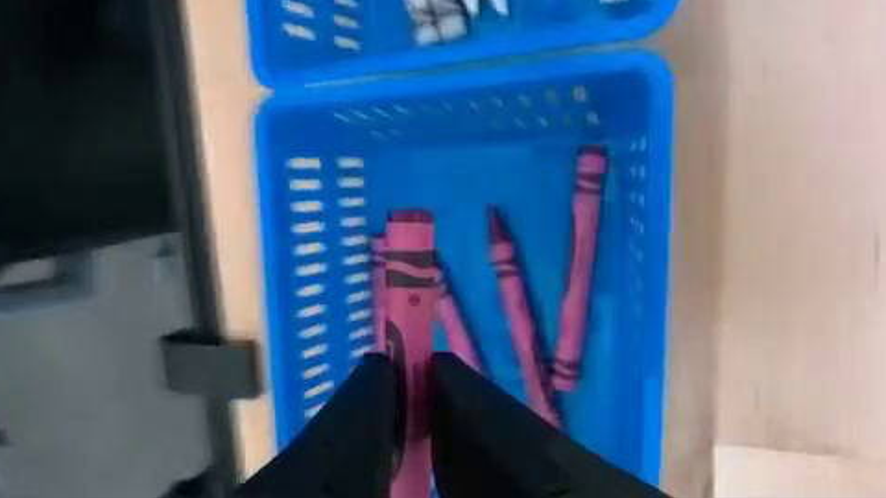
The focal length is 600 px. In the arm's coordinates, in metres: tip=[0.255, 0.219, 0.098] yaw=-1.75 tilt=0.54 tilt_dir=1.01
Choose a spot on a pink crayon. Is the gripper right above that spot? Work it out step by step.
Pink crayon: pixel (410, 268)
Where the gripper would land: (544, 284)
Offset right in the picture ≈ 0.002 m
Offset up in the picture ≈ 0.021 m
Picture right, in the arm's axes = (cos(yaw), sin(yaw)) = (cos(-1.75), sin(-1.75)) = (-0.178, -0.984)
Picture up, in the arm's axes = (-sin(yaw), cos(yaw)) = (0.984, -0.178)
Move = offset right × picture right + offset up × picture up = 0.002 × (-0.178, -0.984) + 0.021 × (0.984, -0.178) = (0.020, -0.006) m
Goal = tip + move = (0.255, 0.219) + (0.020, -0.006) = (0.275, 0.213) m
Length of the move = √(0.020² + (-0.006)²) = 0.021 m
Lined up (within 0.02 m)? 0.021 ≥ 0.02, so no
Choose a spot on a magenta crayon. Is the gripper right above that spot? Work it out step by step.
Magenta crayon: pixel (591, 155)
Where the gripper would land: (544, 284)
Offset right in the picture ≈ 0.013 m
Offset up in the picture ≈ 0.042 m
Picture right, in the arm's axes = (cos(yaw), sin(yaw)) = (cos(-1.75), sin(-1.75)) = (-0.178, -0.984)
Picture up, in the arm's axes = (-sin(yaw), cos(yaw)) = (0.984, -0.178)
Move = offset right × picture right + offset up × picture up = 0.013 × (-0.178, -0.984) + 0.042 × (0.984, -0.178) = (0.039, -0.020) m
Goal = tip + move = (0.255, 0.219) + (0.039, -0.020) = (0.294, 0.199) m
Length of the move = √(0.039² + (-0.020)²) = 0.044 m
Lined up (within 0.02 m)? 0.044 ≥ 0.02, so no
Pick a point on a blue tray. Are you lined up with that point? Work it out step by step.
Blue tray: pixel (451, 142)
Where the gripper would land: (544, 284)
Offset right in the picture ≈ -0.033 m
Offset up in the picture ≈ 0.046 m
Picture right, in the arm's axes = (cos(yaw), sin(yaw)) = (cos(-1.75), sin(-1.75)) = (-0.178, -0.984)
Picture up, in the arm's axes = (-sin(yaw), cos(yaw)) = (0.984, -0.178)
Move = offset right × picture right + offset up × picture up = -0.033 × (-0.178, -0.984) + 0.046 × (0.984, -0.178) = (0.051, 0.024) m
Goal = tip + move = (0.255, 0.219) + (0.051, 0.024) = (0.306, 0.243) m
Length of the move = √(0.051² + 0.024²) = 0.056 m
Lined up (within 0.02 m)? 0.056 ≥ 0.02, so no
